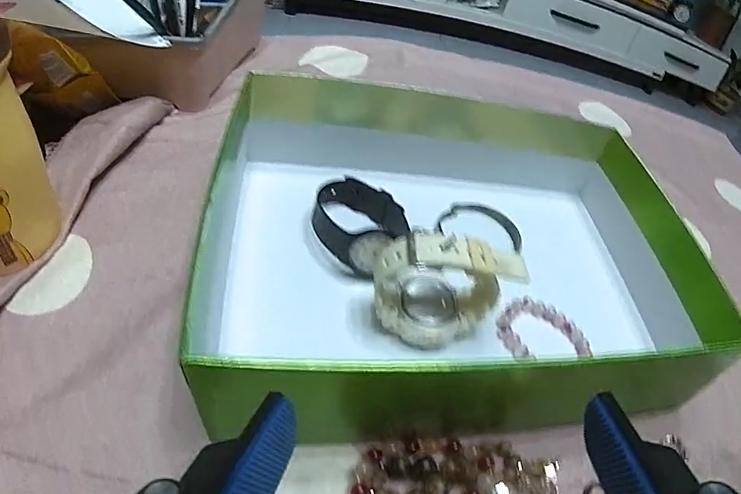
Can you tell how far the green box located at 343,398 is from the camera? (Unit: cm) 17.2 cm.
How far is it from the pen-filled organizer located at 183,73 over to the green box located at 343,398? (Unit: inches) 11.9 in.
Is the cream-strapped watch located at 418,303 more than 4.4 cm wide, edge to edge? Yes.
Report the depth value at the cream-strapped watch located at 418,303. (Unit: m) 0.253 m.
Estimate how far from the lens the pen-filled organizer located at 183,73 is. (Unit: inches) 12.7 in.
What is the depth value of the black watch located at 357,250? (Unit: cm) 26.0 cm.
